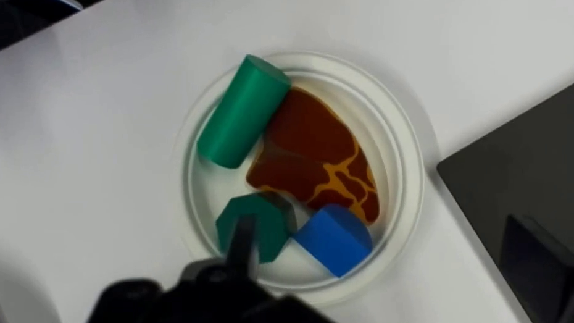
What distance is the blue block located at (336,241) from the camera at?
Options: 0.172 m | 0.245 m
0.245 m
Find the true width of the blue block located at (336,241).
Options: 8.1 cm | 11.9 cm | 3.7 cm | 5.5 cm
3.7 cm
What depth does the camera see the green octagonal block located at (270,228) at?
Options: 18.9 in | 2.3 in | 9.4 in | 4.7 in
9.4 in
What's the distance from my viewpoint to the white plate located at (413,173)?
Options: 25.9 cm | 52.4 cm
25.9 cm
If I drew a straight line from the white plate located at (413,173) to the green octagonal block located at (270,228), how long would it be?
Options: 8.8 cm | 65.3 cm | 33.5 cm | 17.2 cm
8.8 cm
